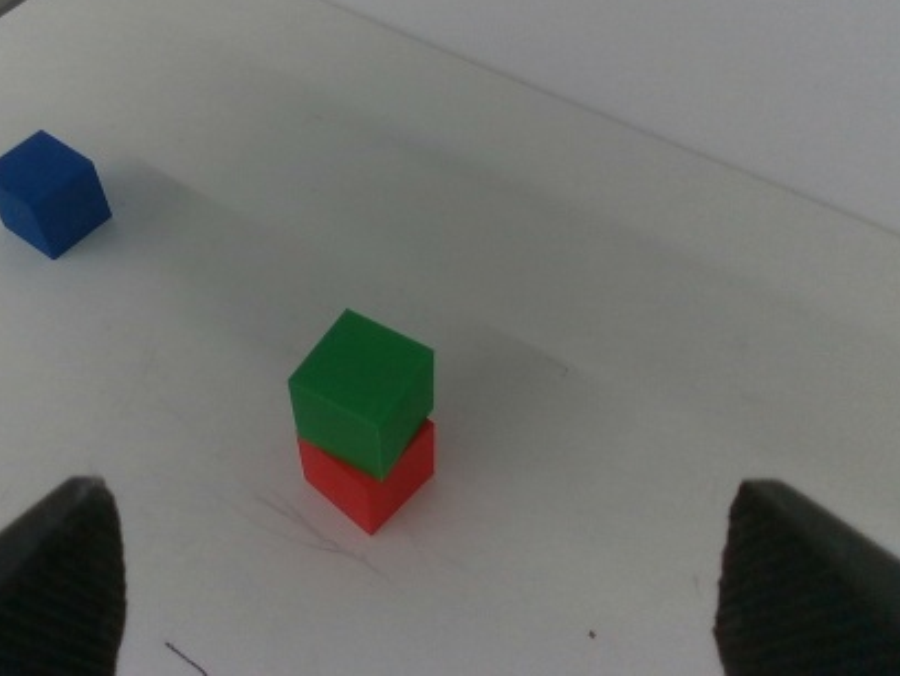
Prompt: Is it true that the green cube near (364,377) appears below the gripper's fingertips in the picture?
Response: no

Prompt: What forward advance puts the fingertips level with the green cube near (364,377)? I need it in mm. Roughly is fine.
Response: 314 mm

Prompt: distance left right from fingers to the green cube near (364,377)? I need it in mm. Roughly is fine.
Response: 10 mm left

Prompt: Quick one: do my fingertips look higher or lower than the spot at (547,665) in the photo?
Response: higher

